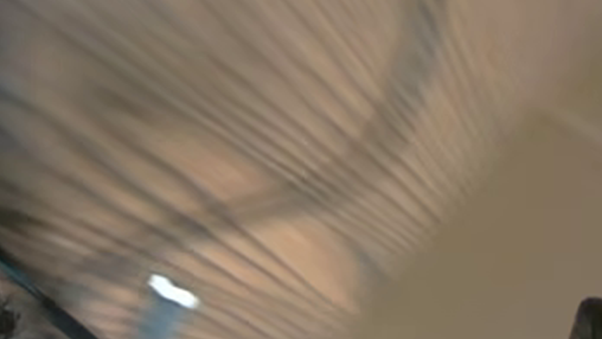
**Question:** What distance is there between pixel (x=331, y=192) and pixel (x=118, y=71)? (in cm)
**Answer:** 13.6 cm

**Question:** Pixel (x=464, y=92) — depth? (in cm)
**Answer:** 30.4 cm

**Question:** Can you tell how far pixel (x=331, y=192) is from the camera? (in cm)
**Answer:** 27.9 cm

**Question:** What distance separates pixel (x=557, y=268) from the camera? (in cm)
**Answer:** 35.5 cm

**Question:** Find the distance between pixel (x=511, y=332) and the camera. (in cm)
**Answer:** 35.5 cm

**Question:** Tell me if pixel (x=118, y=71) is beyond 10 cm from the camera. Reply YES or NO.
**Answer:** YES

